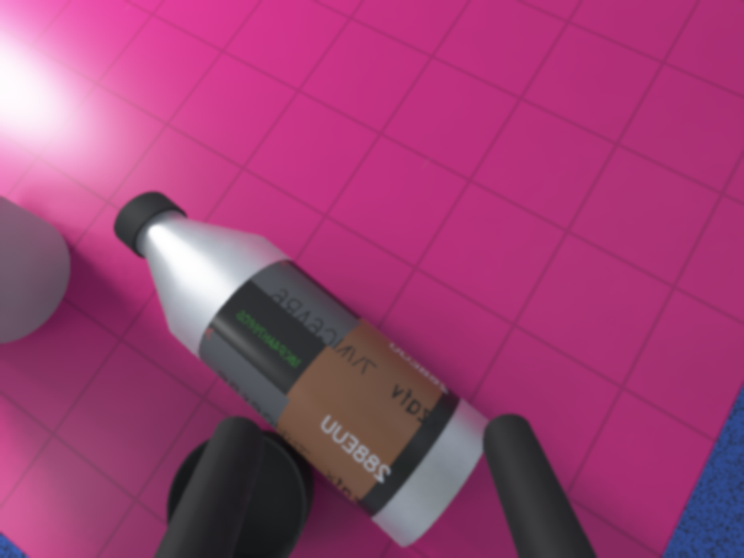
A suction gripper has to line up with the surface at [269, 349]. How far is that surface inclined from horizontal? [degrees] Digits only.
6
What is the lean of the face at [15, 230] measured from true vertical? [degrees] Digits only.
5
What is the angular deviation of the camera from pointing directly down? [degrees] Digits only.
14
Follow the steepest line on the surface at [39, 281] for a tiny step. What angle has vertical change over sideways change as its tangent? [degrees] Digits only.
85
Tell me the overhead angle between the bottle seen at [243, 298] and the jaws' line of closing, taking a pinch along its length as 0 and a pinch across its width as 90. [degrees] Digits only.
40
